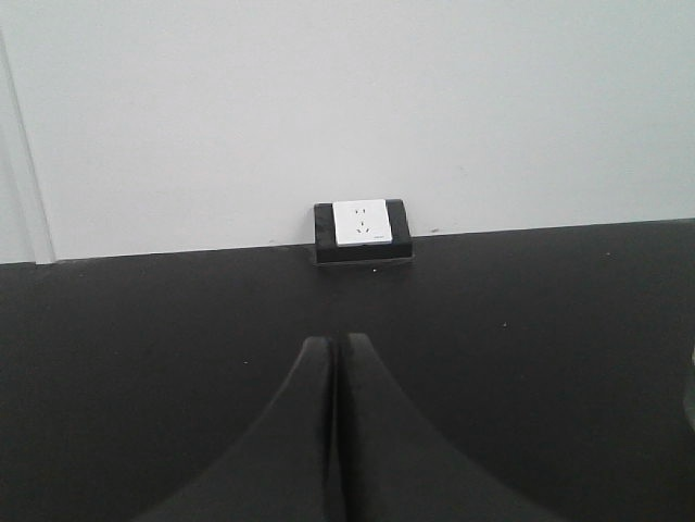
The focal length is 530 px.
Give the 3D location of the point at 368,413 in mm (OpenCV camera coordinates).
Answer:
(5, 27, 83)

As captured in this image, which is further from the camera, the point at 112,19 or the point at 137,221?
the point at 137,221

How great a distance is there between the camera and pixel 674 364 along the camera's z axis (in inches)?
20.99

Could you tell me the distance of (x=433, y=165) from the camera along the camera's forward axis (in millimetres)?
861

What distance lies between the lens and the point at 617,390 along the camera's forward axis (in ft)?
1.634

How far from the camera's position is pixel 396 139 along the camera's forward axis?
2.758 feet

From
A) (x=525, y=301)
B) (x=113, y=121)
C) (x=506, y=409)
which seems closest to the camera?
(x=506, y=409)

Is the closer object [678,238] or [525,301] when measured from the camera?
[525,301]

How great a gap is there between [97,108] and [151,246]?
226 mm

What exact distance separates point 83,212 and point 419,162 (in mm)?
537

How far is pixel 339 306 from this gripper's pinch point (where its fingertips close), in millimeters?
559

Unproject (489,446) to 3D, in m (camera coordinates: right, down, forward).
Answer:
(0.124, 0.171, 0.439)

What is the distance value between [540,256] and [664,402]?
0.338m

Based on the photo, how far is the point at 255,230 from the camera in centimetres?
87.7

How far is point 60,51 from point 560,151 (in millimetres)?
766

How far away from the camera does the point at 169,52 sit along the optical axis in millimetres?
768

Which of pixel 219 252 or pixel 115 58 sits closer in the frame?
pixel 115 58

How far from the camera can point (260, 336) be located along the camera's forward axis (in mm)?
615

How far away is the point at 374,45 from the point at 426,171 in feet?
0.693

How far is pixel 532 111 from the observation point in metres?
0.840

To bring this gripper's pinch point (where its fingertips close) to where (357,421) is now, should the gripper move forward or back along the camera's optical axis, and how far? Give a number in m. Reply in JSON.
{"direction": "back", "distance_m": 0.039}

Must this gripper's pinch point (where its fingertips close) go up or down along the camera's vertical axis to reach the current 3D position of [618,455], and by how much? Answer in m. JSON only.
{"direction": "down", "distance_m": 0.142}

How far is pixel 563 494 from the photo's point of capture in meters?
0.392

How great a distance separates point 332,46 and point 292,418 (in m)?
0.764

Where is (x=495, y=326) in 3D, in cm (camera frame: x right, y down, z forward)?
(18.2, 10.3, 61.4)

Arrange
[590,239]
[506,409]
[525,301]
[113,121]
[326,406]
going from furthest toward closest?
[590,239] > [113,121] > [525,301] > [506,409] > [326,406]

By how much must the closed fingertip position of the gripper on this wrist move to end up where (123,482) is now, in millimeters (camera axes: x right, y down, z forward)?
(-166, 161, 299)
